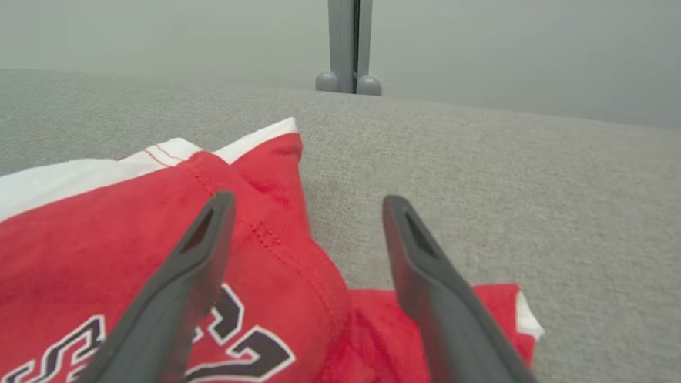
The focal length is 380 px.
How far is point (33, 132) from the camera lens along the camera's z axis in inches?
10.43

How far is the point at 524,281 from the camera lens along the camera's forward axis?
166 mm

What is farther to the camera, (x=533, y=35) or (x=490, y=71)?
(x=490, y=71)

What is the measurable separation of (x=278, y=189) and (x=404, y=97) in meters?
0.50

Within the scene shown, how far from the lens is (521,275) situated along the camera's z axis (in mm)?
169

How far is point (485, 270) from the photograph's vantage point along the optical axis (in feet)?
0.56

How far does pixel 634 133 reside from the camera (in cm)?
27.8

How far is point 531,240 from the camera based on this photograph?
7.25 inches

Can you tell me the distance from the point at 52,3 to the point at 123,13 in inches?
6.75

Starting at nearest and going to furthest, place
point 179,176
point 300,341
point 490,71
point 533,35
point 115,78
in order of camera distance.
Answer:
point 300,341, point 179,176, point 115,78, point 533,35, point 490,71

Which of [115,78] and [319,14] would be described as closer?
[115,78]

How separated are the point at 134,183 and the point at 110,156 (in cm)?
14.1

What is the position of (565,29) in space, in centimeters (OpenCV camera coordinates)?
(28.3, -20.5, 48.3)

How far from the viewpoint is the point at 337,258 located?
172mm

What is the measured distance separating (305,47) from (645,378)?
568 millimetres

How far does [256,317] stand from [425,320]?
0.157 feet

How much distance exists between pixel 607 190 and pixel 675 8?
1.267 feet

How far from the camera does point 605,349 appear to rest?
0.477 feet

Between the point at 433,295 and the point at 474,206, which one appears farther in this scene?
the point at 474,206

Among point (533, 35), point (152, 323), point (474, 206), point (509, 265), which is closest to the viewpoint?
point (152, 323)

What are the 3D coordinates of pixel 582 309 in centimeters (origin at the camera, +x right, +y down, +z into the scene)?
(9.7, 4.8, 15.7)

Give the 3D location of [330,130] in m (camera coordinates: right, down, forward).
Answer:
(-0.008, -0.043, 0.263)

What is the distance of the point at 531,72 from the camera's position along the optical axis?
1.732ft
